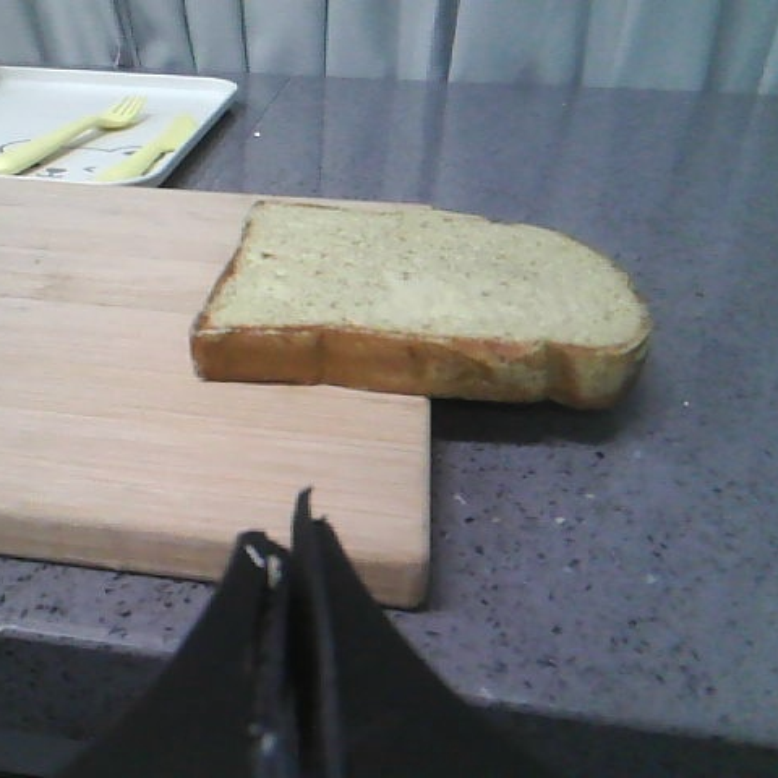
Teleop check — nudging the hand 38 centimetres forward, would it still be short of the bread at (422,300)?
no
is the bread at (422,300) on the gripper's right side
yes
